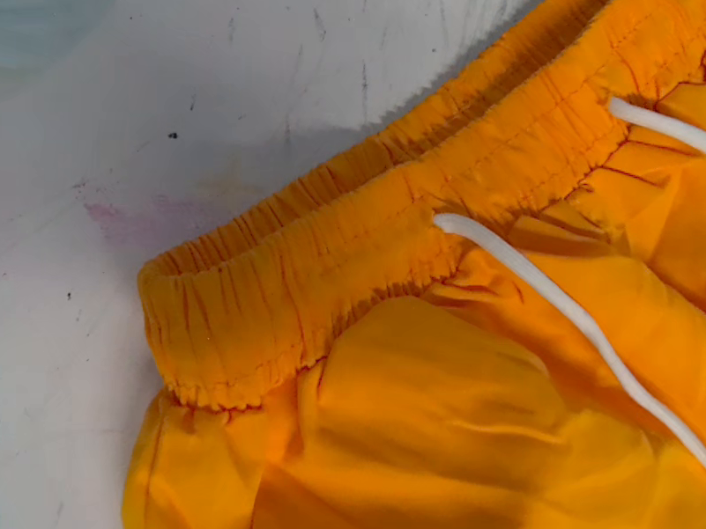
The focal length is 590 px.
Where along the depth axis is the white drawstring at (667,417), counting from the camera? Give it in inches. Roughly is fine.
8 in
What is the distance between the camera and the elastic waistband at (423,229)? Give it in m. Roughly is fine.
0.20 m
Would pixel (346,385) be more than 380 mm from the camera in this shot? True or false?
false
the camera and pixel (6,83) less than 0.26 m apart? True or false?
true
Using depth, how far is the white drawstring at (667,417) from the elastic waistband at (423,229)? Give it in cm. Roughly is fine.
10 cm
